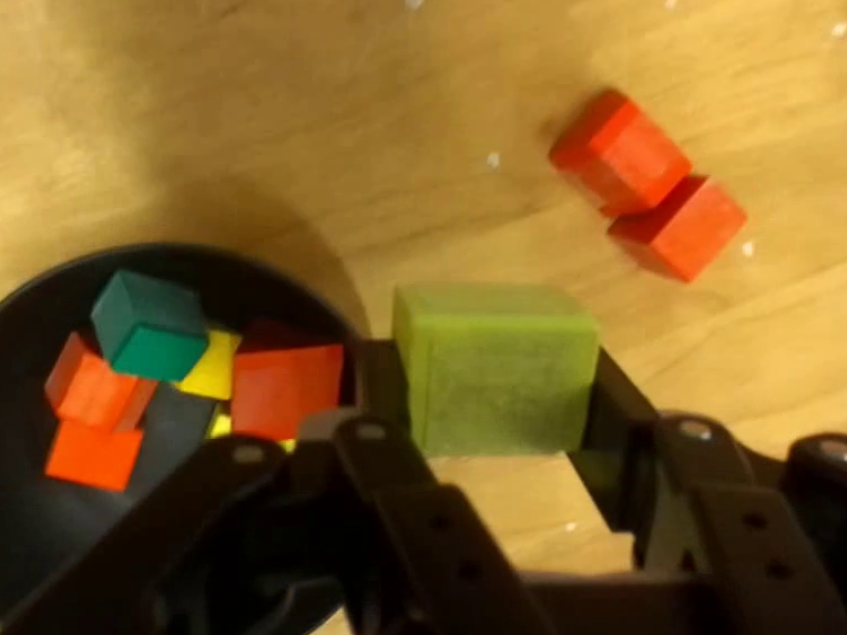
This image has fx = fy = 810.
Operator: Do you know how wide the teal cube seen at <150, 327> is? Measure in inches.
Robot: roughly 1.8 inches
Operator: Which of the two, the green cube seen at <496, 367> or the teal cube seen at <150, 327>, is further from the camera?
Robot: The teal cube, I'd say.
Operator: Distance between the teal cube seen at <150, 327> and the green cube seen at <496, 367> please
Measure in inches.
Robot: Around 6.4 inches, point to point.
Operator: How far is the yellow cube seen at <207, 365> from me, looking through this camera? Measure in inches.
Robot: 12.3 inches from the camera.
